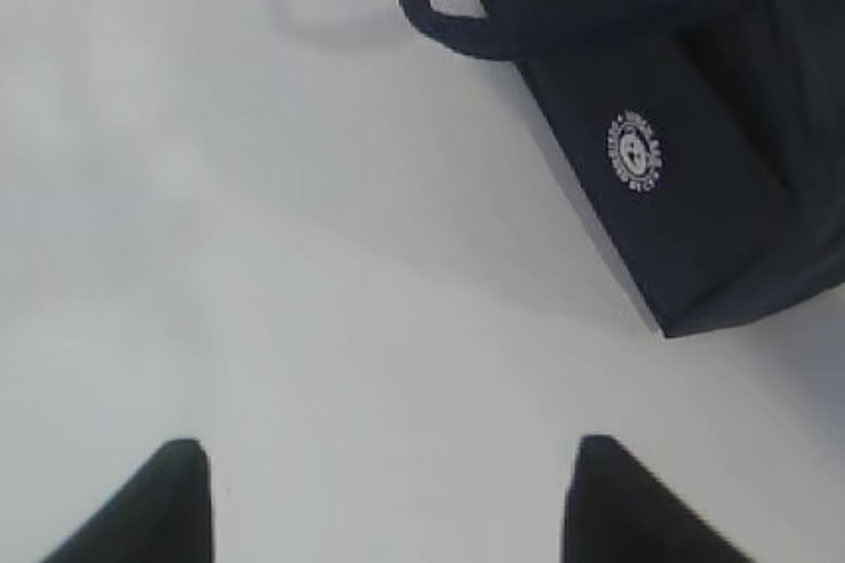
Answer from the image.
Tell me the horizontal and vertical moves to align the end effector with the lunch bag at (763, 68). Measure in cm.
Answer: 12.4 cm right / 1.4 cm up.
How much approach distance remains between the fingertips and the lunch bag at (763, 68), in cm?
Answer: Around 21.5 cm.
